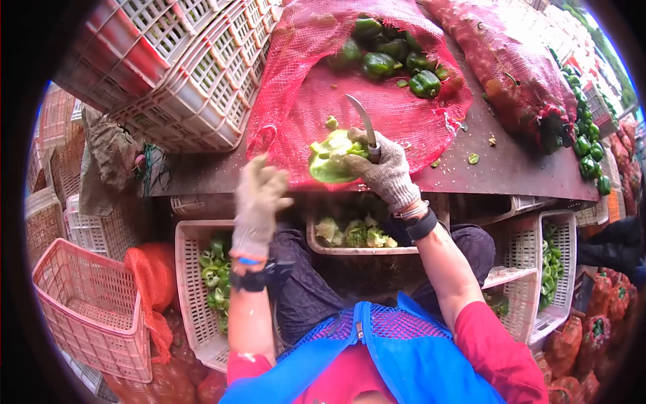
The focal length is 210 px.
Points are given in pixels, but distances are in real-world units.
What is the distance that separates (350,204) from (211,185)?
362 mm

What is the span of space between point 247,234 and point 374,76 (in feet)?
1.616

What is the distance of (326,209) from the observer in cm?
54.0

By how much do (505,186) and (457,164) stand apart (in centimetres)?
16.1

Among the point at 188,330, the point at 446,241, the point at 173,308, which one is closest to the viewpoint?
the point at 446,241

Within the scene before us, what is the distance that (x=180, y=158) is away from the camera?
46.5 centimetres

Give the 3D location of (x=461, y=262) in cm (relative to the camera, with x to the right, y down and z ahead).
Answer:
(18.8, 8.5, 27.6)

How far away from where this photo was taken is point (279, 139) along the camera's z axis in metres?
0.425

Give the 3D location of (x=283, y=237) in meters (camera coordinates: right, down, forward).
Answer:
(-0.108, 0.053, 0.374)

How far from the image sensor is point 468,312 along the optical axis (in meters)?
0.216

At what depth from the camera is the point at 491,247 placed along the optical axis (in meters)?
0.317

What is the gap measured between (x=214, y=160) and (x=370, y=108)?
1.361 feet

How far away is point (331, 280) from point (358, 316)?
519mm

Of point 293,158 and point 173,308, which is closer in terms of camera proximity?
point 293,158

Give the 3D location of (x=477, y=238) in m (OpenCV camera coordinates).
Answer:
(0.261, 0.058, 0.331)

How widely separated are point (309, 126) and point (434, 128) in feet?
1.015

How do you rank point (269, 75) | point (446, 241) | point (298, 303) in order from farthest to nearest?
point (269, 75)
point (298, 303)
point (446, 241)

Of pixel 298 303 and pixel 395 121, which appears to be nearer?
pixel 298 303

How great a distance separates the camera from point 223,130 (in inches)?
15.33

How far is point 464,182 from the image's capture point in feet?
1.384

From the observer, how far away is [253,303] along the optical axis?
10.19 inches

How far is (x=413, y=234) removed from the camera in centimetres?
29.7

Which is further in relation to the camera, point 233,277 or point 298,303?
point 298,303
